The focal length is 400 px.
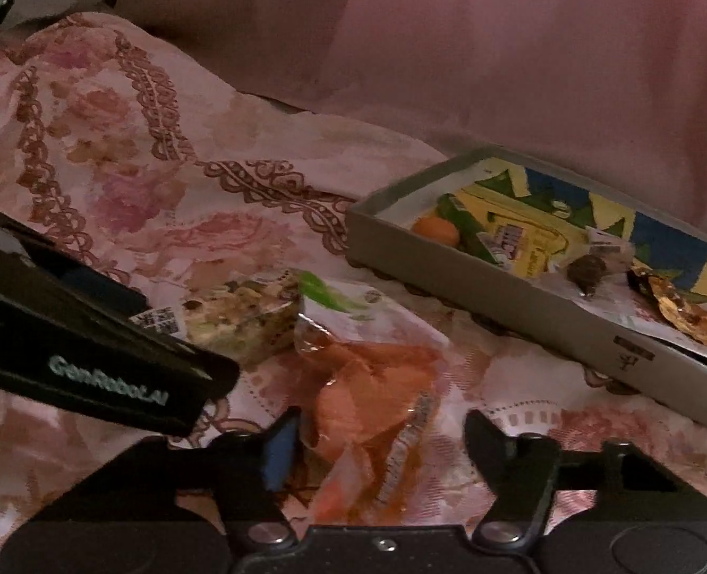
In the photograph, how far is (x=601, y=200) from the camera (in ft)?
1.176

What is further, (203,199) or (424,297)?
(203,199)

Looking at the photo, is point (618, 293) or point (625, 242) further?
point (625, 242)

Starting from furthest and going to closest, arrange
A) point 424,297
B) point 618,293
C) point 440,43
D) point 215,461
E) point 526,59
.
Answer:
point 440,43 > point 526,59 > point 424,297 > point 618,293 > point 215,461

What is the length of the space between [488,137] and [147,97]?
44.7cm

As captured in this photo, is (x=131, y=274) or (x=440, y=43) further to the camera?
(x=440, y=43)

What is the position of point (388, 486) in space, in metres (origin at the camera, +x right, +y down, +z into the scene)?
(0.012, 0.073, 0.132)

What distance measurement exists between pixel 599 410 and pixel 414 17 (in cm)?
59.5

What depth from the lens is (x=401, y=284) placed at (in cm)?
25.1

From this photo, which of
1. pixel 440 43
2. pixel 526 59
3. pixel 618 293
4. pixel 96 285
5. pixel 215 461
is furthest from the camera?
pixel 440 43

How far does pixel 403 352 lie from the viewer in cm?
17.4

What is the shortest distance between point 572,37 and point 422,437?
1.859 feet

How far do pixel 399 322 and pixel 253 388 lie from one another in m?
0.078

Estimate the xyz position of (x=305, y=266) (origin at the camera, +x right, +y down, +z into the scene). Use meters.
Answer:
(-0.033, -0.014, 0.266)

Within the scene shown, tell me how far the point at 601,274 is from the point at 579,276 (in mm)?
15

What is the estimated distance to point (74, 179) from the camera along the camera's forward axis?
0.331m

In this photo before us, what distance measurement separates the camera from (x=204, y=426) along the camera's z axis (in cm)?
15.7

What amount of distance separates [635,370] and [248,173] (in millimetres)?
315

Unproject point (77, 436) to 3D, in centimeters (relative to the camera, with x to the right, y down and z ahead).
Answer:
(-12.3, 6.1, 13.4)

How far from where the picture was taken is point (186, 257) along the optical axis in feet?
0.839

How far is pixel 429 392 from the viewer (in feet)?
0.508

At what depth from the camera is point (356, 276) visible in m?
0.261

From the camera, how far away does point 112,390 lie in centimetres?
8.4
